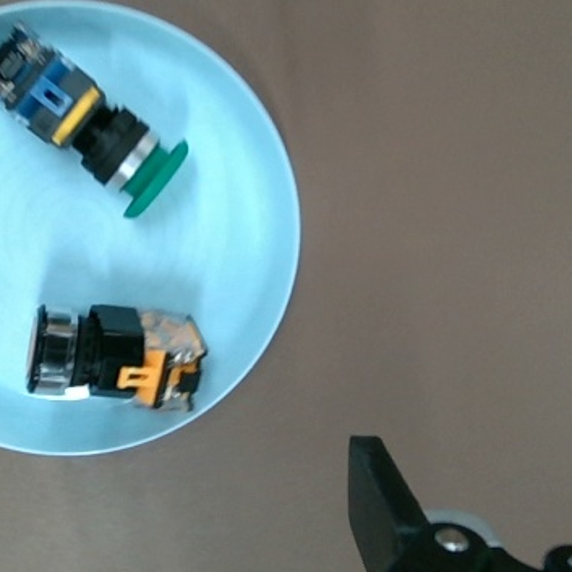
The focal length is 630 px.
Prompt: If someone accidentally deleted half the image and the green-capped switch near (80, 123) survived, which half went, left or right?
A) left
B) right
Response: B

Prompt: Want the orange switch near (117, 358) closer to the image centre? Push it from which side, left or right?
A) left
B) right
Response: A

